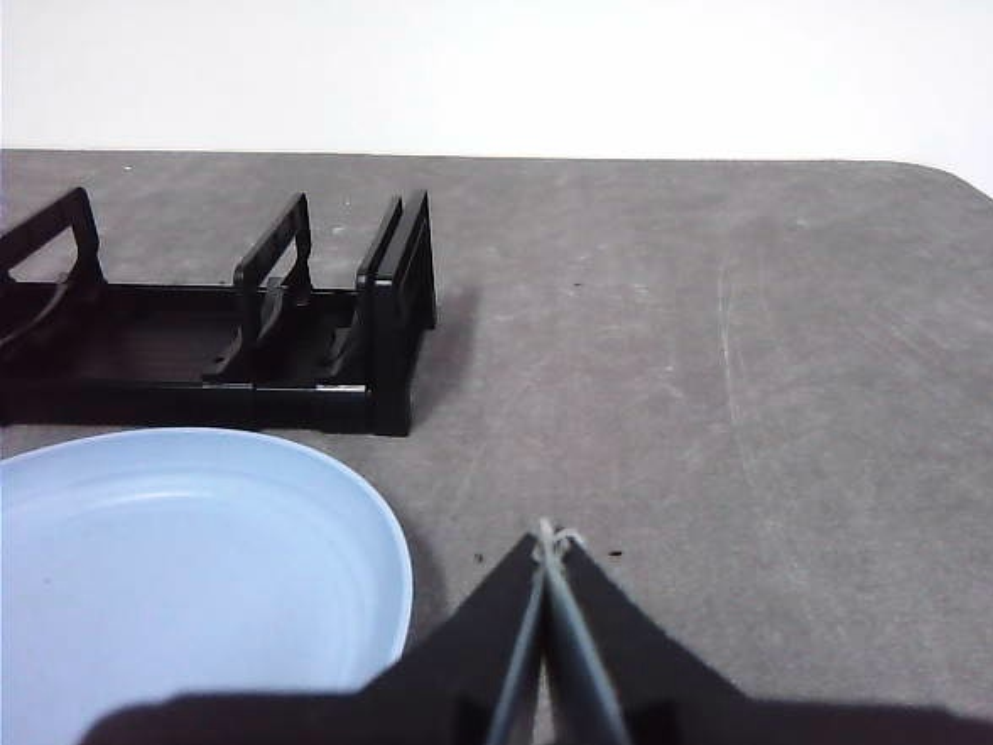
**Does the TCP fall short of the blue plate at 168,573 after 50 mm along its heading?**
yes

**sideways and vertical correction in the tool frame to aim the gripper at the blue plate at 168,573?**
left 14.0 cm / down 8.6 cm

